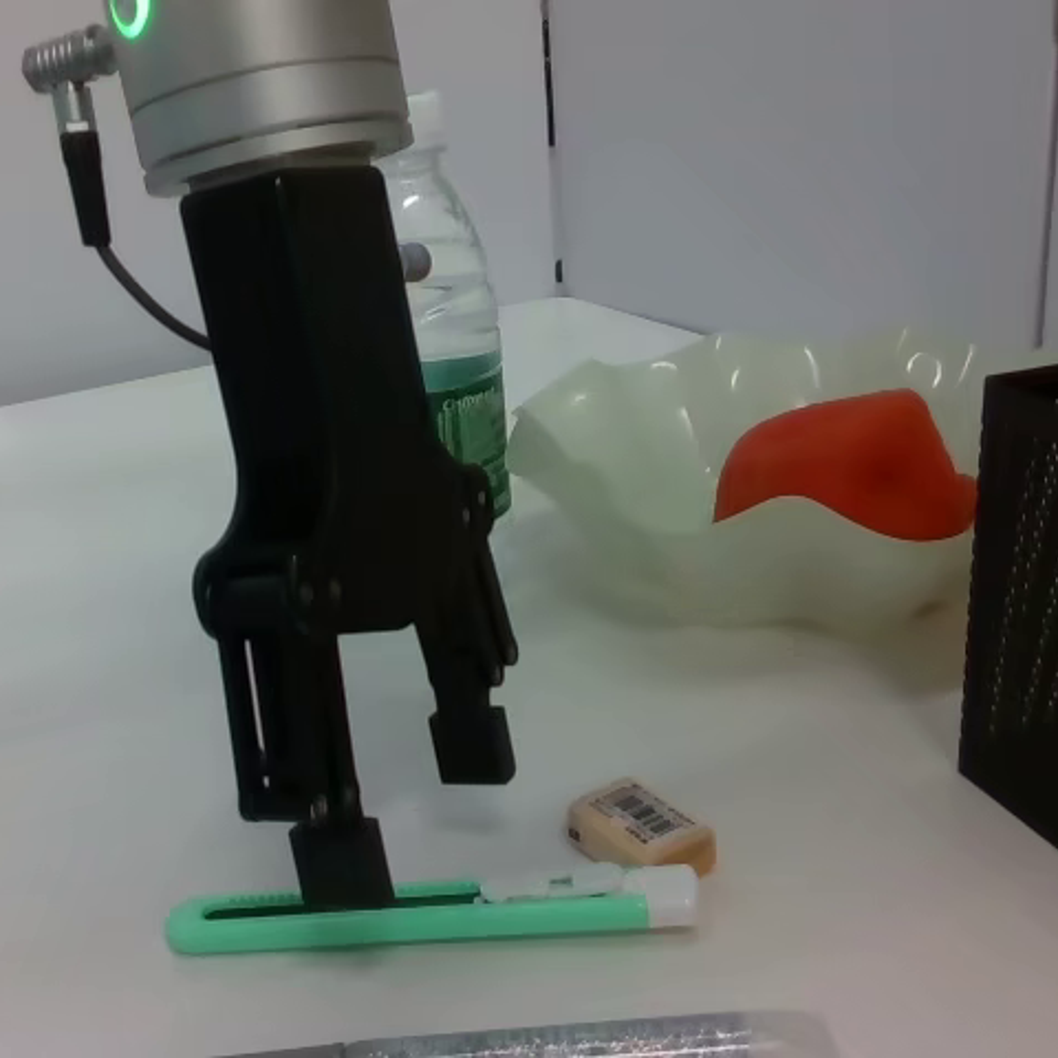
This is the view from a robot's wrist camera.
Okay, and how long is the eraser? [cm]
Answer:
3.7 cm
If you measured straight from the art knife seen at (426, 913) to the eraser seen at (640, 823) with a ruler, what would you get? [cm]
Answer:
5.9 cm
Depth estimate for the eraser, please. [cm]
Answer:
33.6 cm
